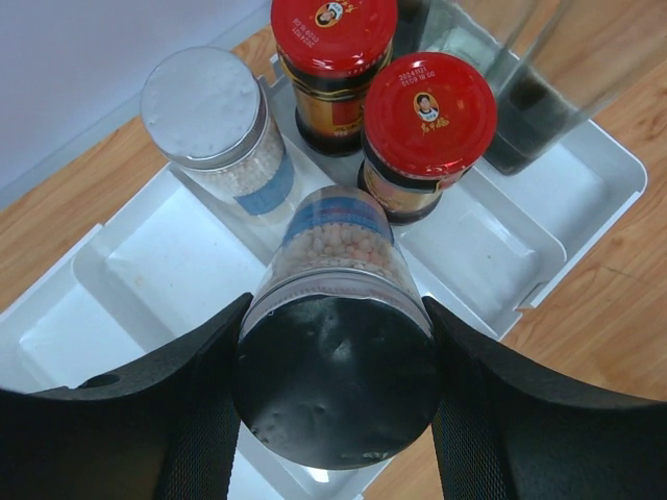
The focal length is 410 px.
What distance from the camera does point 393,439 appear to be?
0.108 meters

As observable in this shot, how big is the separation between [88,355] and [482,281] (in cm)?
31.9

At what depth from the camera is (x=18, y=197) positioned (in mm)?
352

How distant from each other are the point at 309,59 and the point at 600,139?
0.771 feet

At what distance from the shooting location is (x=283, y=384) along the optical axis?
104 millimetres

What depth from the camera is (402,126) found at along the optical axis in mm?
200

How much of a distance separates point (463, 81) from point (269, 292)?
0.155 metres

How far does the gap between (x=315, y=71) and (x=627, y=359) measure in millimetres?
318

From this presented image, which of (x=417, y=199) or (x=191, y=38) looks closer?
(x=417, y=199)

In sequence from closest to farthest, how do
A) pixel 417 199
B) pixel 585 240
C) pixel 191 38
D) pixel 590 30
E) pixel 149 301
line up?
pixel 590 30
pixel 417 199
pixel 585 240
pixel 149 301
pixel 191 38

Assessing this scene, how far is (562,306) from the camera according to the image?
324 mm

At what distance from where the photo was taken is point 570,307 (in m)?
0.324

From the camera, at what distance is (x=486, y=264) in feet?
1.064

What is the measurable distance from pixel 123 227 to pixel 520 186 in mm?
321

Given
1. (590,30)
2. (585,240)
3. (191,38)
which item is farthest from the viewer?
(191,38)

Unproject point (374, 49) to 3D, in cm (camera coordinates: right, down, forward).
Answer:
(1.7, -10.3, 20.5)

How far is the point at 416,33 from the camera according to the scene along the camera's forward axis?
0.270m

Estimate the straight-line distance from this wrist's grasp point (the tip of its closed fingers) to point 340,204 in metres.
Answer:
0.046

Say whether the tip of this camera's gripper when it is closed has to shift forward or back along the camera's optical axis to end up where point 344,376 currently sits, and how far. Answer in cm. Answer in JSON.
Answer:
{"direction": "back", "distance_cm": 4.6}

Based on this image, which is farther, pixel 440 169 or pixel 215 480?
pixel 440 169

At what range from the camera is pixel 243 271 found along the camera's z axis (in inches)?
12.84

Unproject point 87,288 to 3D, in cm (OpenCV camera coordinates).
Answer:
(-18.4, 2.5, 29.2)

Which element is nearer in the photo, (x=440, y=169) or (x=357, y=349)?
(x=357, y=349)

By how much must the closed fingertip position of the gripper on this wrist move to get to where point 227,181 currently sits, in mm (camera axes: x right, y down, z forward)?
(-58, -58, 65)

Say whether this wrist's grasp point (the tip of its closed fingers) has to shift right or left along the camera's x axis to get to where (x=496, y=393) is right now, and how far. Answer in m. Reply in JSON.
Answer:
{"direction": "right", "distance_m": 0.031}

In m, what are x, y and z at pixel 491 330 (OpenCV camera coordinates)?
(0.110, 0.056, 0.295)

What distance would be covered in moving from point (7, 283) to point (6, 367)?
0.071 m
